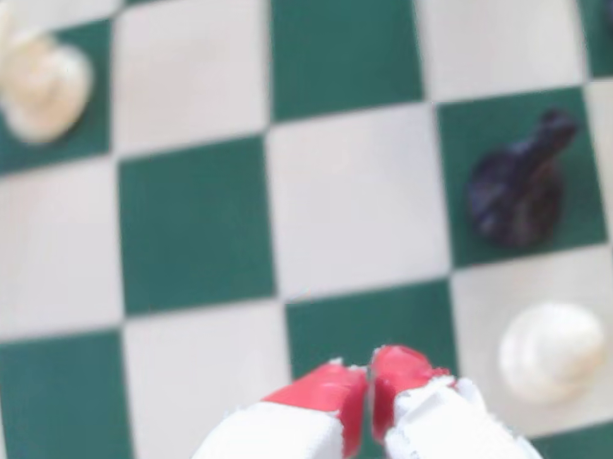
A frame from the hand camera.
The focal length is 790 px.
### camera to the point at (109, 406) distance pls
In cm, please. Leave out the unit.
17.2

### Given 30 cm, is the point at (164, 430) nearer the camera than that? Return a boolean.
True

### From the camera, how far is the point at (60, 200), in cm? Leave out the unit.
18.2

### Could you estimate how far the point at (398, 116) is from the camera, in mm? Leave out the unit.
173

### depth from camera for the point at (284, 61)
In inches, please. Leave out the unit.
7.0

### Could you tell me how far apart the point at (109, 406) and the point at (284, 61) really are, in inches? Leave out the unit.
3.6

